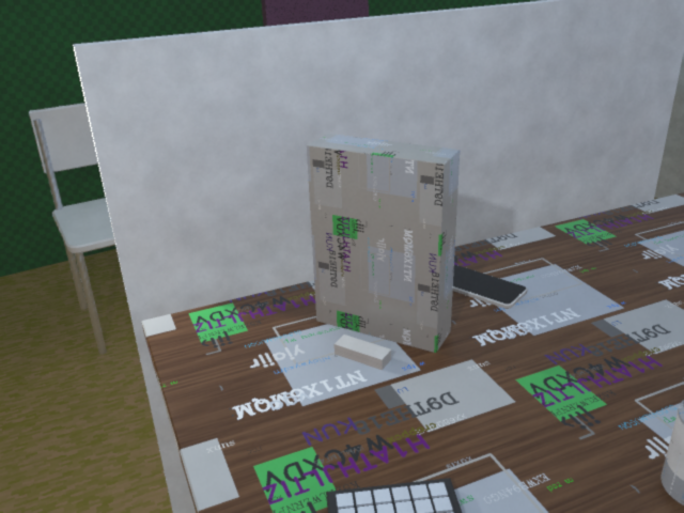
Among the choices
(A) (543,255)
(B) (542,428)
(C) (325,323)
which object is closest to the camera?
(B) (542,428)

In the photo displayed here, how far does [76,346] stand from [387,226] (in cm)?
205.0

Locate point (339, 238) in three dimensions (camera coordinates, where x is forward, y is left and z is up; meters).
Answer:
(0.890, 0.004, 0.024)

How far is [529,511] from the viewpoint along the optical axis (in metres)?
0.654

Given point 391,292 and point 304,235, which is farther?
point 304,235

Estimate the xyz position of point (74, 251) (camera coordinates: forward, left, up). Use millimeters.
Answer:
(2283, 935, 17)

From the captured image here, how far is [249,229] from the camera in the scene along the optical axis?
44.06 inches

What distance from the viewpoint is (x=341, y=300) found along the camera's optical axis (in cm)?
93.6

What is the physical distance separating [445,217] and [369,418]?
263 millimetres

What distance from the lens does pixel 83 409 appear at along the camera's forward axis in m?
2.203

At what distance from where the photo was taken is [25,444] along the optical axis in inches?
81.31

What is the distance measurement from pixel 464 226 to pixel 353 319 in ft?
1.502

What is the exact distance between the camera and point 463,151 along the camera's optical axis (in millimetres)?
1230

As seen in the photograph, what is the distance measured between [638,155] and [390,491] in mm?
1066

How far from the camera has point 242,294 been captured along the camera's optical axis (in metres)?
1.166

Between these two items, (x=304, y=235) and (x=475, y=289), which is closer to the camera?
(x=475, y=289)

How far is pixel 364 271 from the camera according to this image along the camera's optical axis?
894 millimetres
